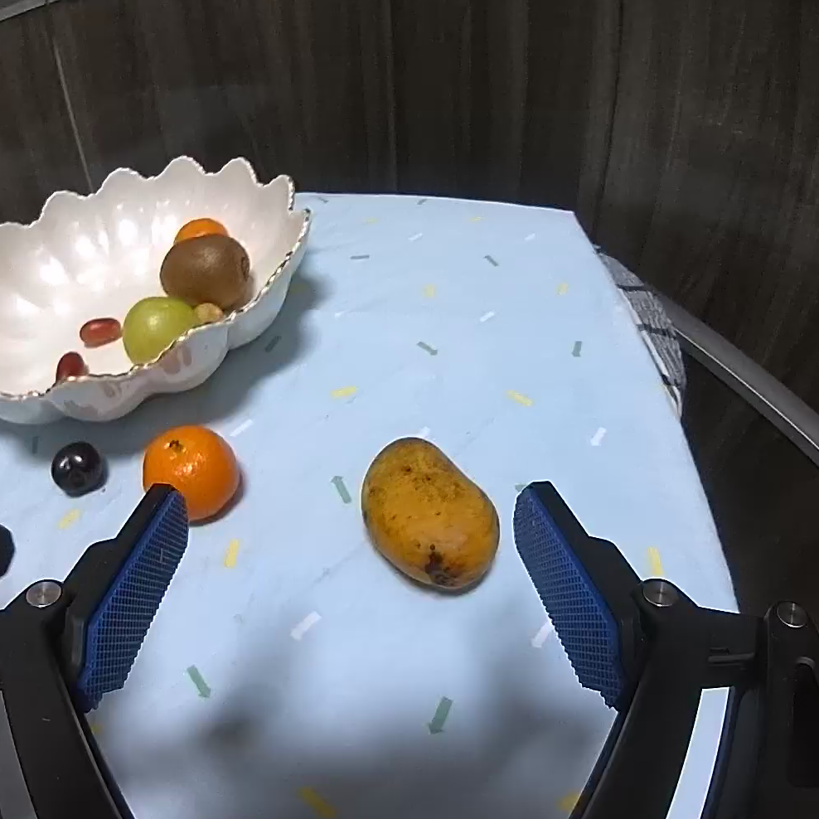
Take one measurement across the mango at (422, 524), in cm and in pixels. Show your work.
Real size: about 4.7 cm
Edge pixels: (388, 561), (468, 477)
Size in the image = sqrt((468 - 388)^2 + (561 - 477)^2) = 116 px
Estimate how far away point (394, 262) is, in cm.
39.1
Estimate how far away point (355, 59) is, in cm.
62.8
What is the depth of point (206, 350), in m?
0.247
